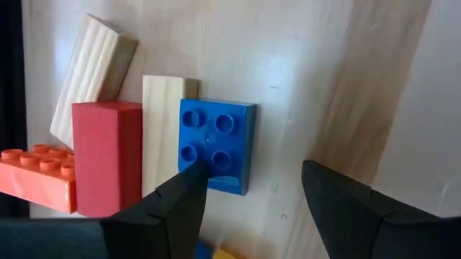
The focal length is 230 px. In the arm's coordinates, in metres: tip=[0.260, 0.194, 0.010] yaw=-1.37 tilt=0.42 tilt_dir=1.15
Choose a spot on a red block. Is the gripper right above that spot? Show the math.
Red block: pixel (108, 121)
Going straight down, the gripper lands at: (254, 172)
Offset right in the picture: about -0.058 m
Offset up in the picture: about 0.024 m
Picture right, in the arm's axes = (cos(yaw), sin(yaw)) = (cos(-1.37), sin(-1.37)) = (0.199, -0.980)
Picture up, in the arm's axes = (-sin(yaw), cos(yaw)) = (0.980, 0.199)
Move = offset right * picture right + offset up * picture up = -0.058 * (0.199, -0.980) + 0.024 * (0.980, 0.199) = (0.012, 0.062) m
Goal = tip + move = (0.260, 0.194) + (0.012, 0.062) = (0.272, 0.256) m
Distance to move = sqrt(0.012^2 + 0.062^2) = 0.063 m
Lined up (within 0.02 m)? 0.063 >= 0.02, so no
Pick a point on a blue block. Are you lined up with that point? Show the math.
Blue block: pixel (217, 123)
Going straight down, the gripper lands at: (254, 172)
Offset right in the picture: about -0.013 m
Offset up in the picture: about 0.023 m
Picture right, in the arm's axes = (cos(yaw), sin(yaw)) = (cos(-1.37), sin(-1.37)) = (0.199, -0.980)
Picture up, in the arm's axes = (-sin(yaw), cos(yaw)) = (0.980, 0.199)
Move = offset right * picture right + offset up * picture up = -0.013 * (0.199, -0.980) + 0.023 * (0.980, 0.199) = (0.020, 0.017) m
Goal = tip + move = (0.260, 0.194) + (0.020, 0.017) = (0.280, 0.211) m
Distance to move = sqrt(0.020^2 + 0.017^2) = 0.026 m
Lined up (within 0.02 m)? 0.026 >= 0.02, so no
